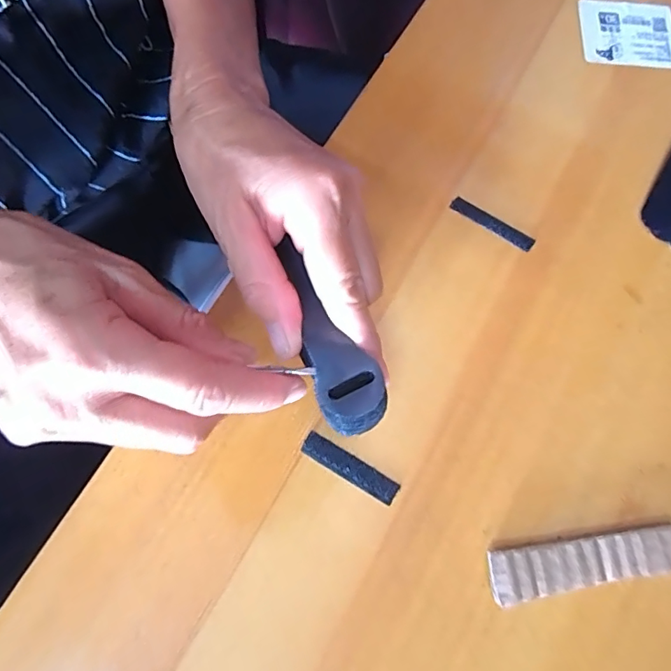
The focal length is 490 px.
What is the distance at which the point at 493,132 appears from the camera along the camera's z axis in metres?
0.276

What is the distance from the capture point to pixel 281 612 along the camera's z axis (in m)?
0.211

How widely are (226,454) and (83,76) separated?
0.704 ft

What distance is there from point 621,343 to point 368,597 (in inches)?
6.65

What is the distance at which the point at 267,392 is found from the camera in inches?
7.46

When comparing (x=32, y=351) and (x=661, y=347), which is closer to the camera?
(x=32, y=351)

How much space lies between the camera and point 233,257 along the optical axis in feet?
0.665

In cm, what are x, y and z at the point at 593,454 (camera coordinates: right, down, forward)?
(11.8, 5.4, 23.0)

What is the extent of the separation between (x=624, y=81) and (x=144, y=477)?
0.346 m

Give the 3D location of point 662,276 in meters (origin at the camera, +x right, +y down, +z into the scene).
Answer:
(0.170, -0.031, 0.258)

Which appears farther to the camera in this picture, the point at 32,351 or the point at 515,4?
the point at 515,4

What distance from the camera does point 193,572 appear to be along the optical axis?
0.696ft

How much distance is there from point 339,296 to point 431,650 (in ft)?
0.497

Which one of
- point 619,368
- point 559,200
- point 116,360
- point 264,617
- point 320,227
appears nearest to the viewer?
point 116,360

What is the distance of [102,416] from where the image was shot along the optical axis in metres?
0.169

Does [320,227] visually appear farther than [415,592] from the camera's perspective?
No

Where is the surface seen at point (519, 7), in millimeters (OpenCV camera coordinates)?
(113, -203, 297)

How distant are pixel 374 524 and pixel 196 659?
0.294ft

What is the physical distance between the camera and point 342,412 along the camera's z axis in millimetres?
194

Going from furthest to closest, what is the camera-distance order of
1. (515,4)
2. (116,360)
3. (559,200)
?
(515,4) > (559,200) > (116,360)

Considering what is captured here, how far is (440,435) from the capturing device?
23.2 centimetres

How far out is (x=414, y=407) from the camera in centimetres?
23.3

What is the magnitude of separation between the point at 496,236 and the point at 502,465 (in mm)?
116
